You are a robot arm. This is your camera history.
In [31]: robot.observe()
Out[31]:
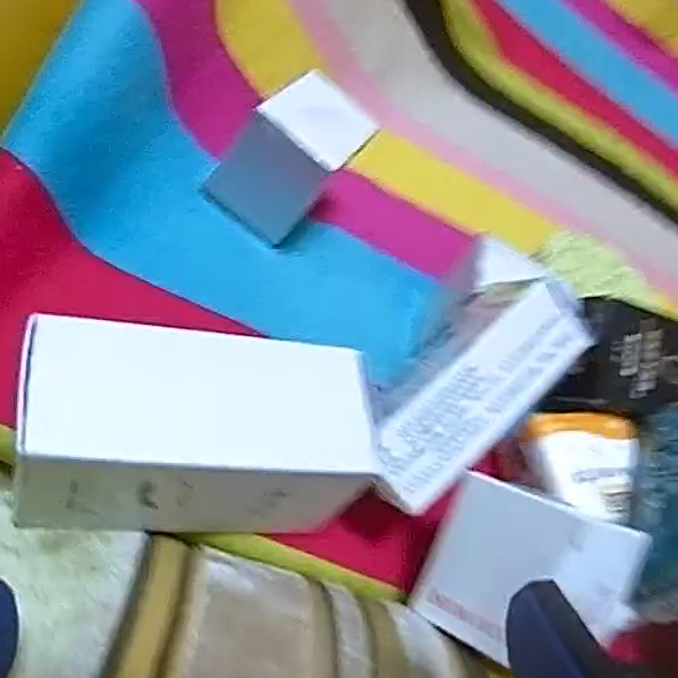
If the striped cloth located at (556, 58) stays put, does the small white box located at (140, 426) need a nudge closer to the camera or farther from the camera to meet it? Farther.
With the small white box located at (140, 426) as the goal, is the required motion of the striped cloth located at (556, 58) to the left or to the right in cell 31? Left.
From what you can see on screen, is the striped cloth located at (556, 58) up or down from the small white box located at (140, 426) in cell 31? Up.
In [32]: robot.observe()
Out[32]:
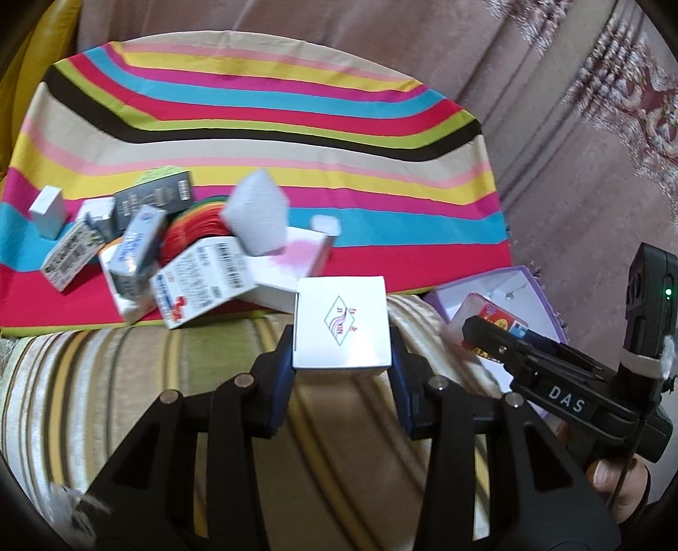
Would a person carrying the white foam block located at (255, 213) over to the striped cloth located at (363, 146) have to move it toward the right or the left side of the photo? Right.
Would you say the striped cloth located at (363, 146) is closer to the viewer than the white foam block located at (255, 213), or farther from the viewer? Farther.
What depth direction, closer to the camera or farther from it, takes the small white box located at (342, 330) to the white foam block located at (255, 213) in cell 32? Farther.
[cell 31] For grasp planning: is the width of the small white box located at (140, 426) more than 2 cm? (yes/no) Yes.
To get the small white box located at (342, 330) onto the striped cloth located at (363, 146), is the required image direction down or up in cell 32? Up.
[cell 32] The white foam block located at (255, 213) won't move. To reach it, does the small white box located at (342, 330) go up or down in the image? Up.
